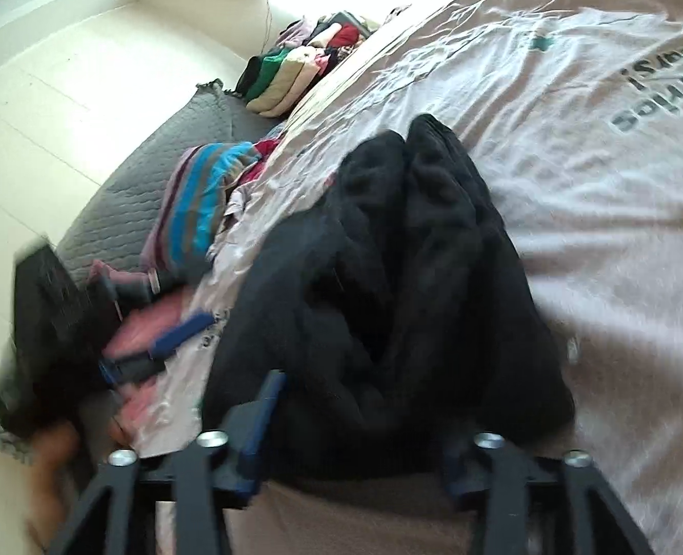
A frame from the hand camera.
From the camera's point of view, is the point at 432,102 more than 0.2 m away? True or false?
True
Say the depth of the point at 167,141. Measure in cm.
131.9
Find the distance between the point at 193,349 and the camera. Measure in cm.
53.9
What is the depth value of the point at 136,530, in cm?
3.9
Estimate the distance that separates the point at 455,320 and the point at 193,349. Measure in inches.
21.9
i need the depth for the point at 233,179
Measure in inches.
38.0
